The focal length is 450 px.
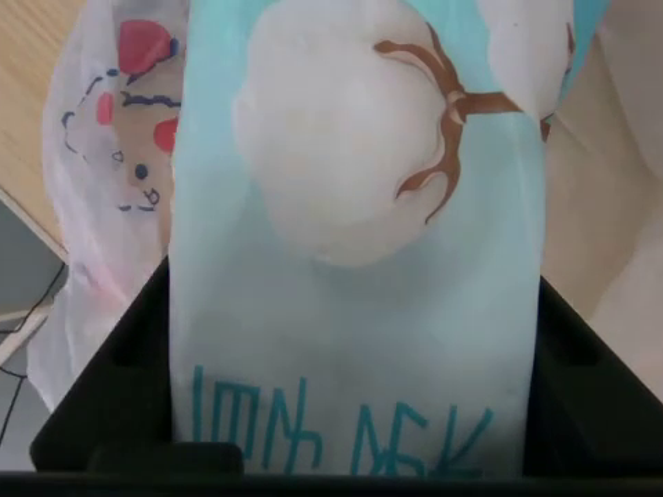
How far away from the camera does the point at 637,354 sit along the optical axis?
220mm

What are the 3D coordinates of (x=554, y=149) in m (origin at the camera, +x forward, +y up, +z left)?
(0.217, 0.046, -0.104)

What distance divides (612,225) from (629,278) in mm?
26

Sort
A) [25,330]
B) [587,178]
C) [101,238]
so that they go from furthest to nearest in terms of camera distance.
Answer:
[25,330] → [587,178] → [101,238]

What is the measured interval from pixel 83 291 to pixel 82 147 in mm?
56

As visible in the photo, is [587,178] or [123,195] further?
[587,178]

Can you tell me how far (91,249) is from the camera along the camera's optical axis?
0.166m

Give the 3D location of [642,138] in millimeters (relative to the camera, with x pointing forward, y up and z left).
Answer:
(221, 52, -147)

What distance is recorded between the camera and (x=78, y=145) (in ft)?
0.548

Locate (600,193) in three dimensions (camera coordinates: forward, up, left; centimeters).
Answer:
(21.6, 2.5, -12.5)

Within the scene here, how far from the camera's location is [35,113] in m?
0.232

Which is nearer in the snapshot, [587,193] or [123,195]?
[123,195]

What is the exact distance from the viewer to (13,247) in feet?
3.741

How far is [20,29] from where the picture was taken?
234 mm

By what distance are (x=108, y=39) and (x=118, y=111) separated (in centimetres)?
3.1

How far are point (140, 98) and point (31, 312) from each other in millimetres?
1140

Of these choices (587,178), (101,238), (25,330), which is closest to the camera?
(101,238)

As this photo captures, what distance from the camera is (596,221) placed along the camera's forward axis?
217 mm

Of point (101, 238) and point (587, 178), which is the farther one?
point (587, 178)

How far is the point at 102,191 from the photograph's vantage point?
0.163 m

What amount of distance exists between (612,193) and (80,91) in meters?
0.238

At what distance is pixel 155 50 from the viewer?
19.7cm

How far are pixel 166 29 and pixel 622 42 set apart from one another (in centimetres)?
21.3
